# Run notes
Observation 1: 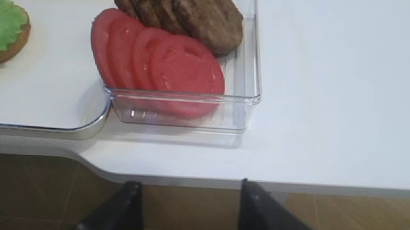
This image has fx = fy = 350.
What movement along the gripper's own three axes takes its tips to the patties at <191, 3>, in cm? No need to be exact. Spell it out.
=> Right: zero centimetres, then up: six centimetres, then forward: twenty-seven centimetres
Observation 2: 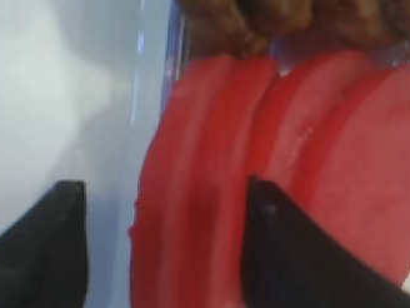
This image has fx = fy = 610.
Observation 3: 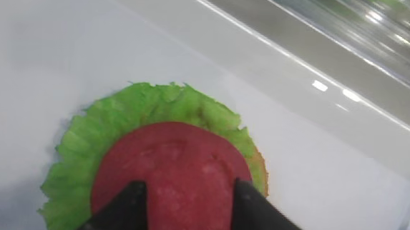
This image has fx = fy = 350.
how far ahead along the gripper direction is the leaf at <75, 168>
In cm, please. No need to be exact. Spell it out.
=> Six centimetres
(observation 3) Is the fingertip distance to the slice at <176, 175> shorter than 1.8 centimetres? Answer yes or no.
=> No
